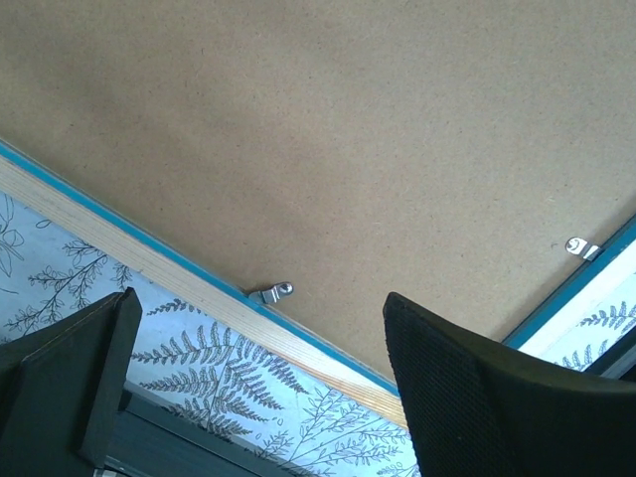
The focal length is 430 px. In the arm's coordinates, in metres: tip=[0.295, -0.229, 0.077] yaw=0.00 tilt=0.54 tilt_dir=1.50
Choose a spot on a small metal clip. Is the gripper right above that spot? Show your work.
Small metal clip: pixel (578, 247)
Going straight down, the gripper lands at: (253, 244)
Gap right in the picture: about 0.160 m
Gap up in the picture: about -0.003 m
Picture right, in the arm's axes = (cos(yaw), sin(yaw)) = (cos(0.00), sin(0.00)) = (1.000, 0.000)
Picture up, in the arm's axes = (-sin(yaw), cos(yaw)) = (0.000, 1.000)
Move = gap right * picture right + gap up * picture up = 0.160 * (1.000, 0.000) + (-0.003) * (0.000, 1.000) = (0.160, -0.003) m
Goal = tip + move = (0.295, -0.229) + (0.160, -0.003) = (0.455, -0.232) m
Length of the move = sqrt(0.160^2 + (-0.003)^2) = 0.160 m
Lined up (within 0.02 m)? 0.160 >= 0.02, so no
